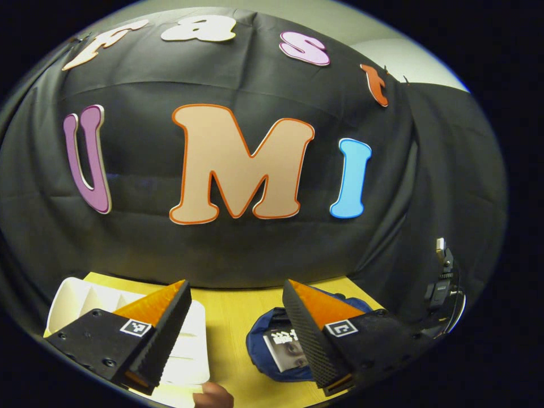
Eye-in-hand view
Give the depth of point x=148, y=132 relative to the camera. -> 30.1 centimeters.
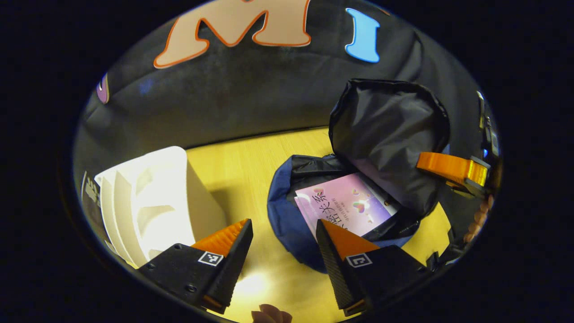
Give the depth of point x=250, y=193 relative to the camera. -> 32.5 centimeters.
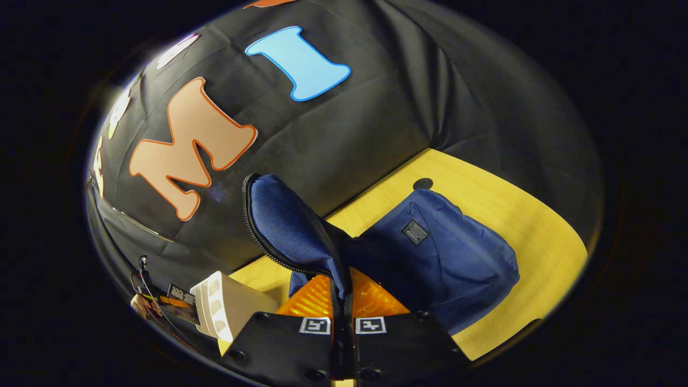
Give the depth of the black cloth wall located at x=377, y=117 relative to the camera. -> 35.1 centimeters.
